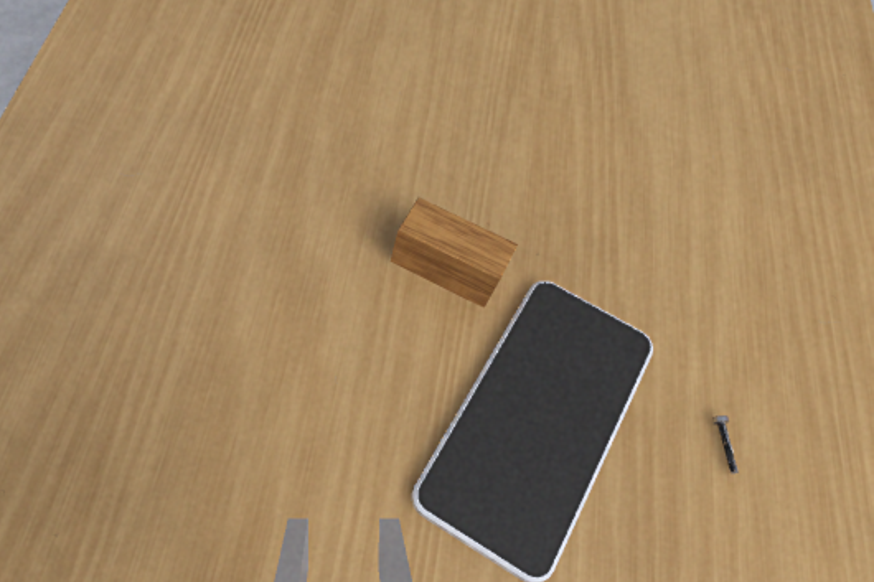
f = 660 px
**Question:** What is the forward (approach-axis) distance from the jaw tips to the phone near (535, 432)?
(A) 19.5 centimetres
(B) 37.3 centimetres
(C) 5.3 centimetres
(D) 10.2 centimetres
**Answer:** A

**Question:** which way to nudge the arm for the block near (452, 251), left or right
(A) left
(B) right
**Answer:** B

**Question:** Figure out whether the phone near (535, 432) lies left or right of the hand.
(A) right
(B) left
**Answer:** A

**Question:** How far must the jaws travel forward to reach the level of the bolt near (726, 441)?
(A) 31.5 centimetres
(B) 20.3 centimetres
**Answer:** B

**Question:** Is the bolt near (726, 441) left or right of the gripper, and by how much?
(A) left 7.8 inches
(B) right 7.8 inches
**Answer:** B

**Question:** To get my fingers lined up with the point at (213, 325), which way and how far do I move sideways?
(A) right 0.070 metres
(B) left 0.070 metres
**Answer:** B

